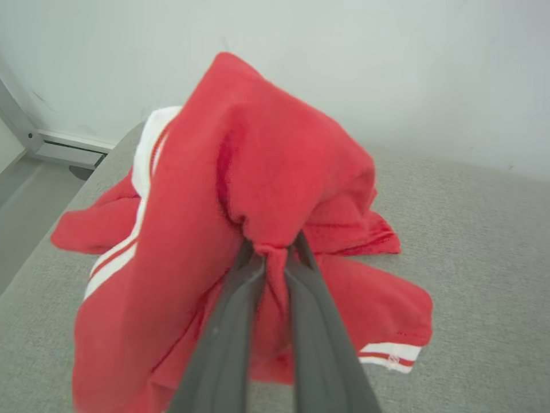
Pixel column 286, row 49 lies at roughly 40.7 centimetres from the camera.
The z-distance from the camera to pixel column 536, row 142 is 43.9 centimetres.
The camera sees pixel column 3, row 101 at a depth of 53.7 centimetres.
Pixel column 440, row 119 sits 44.4 centimetres from the camera.
Relative to the camera, pixel column 85, row 54 sits at a depth of 48.1 centimetres.
